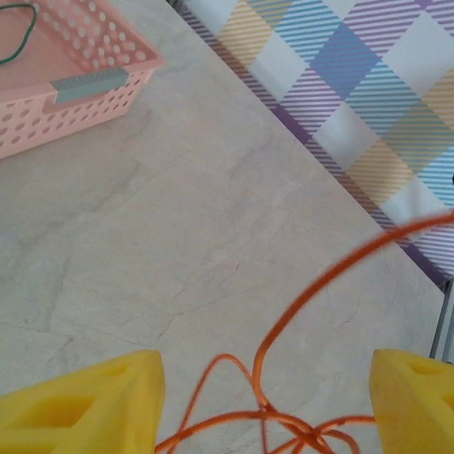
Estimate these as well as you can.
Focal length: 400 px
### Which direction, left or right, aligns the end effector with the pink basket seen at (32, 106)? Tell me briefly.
Left, as far as I can tell.

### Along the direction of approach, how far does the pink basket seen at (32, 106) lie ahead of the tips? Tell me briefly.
Looks like 0.233 meters.

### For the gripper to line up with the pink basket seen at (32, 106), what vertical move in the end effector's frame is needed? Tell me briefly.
Around 0.021 meters up, I think.

